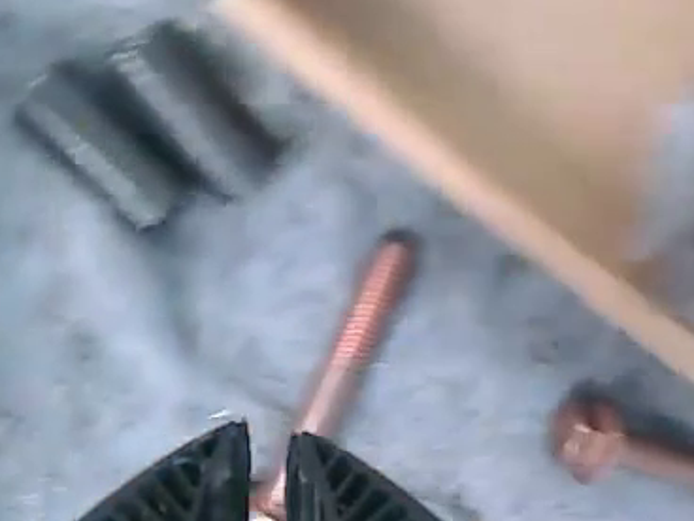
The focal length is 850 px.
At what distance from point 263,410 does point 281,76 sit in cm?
7.5

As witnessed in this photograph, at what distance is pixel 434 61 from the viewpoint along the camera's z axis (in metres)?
0.181

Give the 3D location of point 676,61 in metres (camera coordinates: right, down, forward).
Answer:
(0.068, -0.041, 0.180)

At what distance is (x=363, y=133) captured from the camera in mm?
185

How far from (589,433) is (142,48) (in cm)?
12.7

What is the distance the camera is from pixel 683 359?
162 millimetres

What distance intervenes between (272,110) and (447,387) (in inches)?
2.91

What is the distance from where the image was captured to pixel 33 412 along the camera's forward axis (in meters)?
0.196

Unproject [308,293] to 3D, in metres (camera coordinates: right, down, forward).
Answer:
(-0.009, 0.007, 0.191)

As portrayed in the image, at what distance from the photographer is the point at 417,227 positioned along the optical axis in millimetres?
188

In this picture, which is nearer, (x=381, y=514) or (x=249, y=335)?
(x=381, y=514)

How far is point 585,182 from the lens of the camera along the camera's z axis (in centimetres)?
18.5

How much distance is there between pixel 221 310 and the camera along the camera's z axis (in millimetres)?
192

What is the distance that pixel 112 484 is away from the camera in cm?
20.0

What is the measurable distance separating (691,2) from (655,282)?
5.8 centimetres

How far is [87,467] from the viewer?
0.199 metres

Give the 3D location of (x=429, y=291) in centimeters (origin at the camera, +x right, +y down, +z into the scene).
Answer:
(1.8, 0.7, 19.1)

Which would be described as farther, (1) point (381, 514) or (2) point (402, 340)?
(2) point (402, 340)

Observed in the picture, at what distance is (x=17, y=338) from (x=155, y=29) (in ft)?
0.249

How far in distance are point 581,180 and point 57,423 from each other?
131mm

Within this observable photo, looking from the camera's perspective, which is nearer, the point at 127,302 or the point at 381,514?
the point at 381,514
